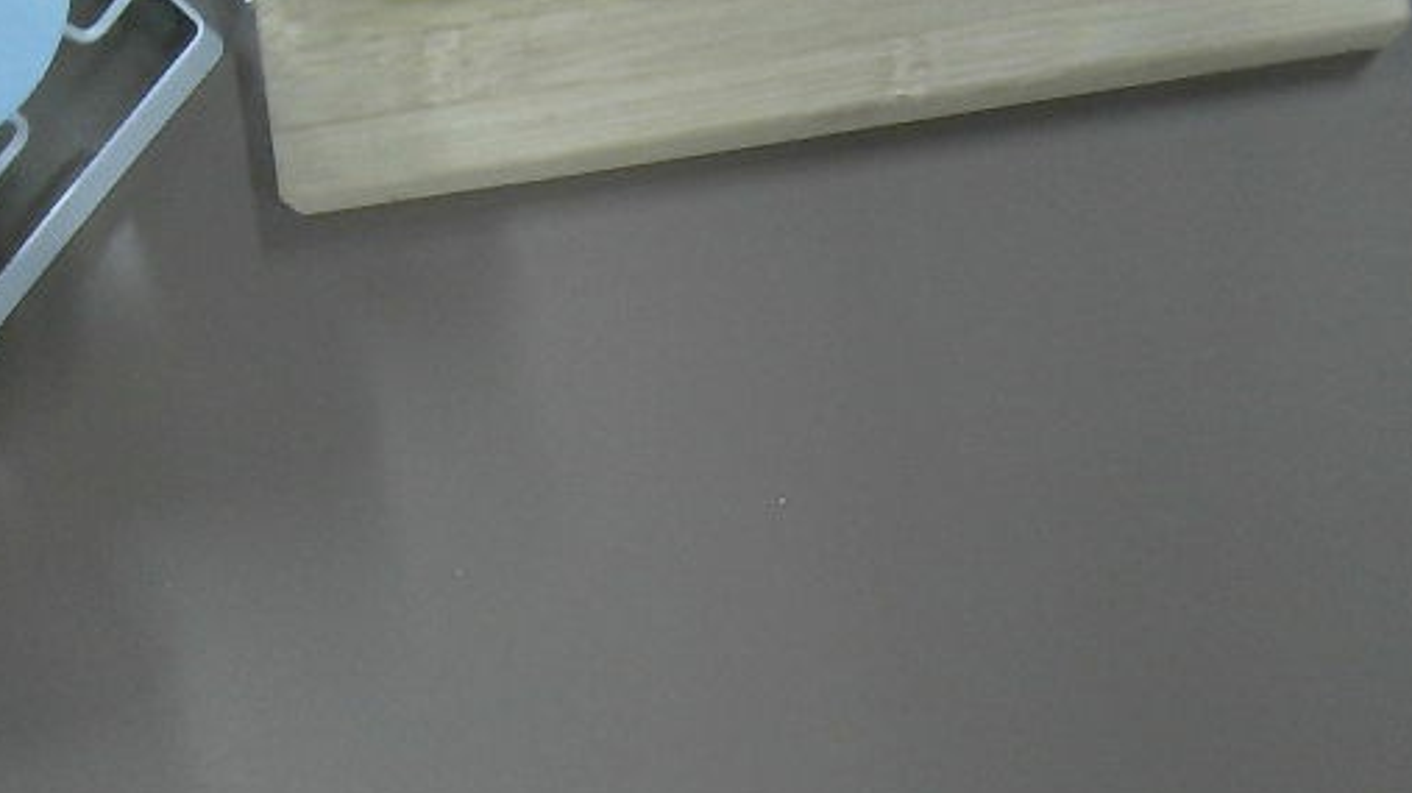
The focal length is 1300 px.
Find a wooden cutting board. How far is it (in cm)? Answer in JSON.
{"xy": [836, 15], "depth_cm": 37.1}
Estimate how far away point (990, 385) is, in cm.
38.7
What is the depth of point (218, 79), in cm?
39.4
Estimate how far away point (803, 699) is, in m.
0.389
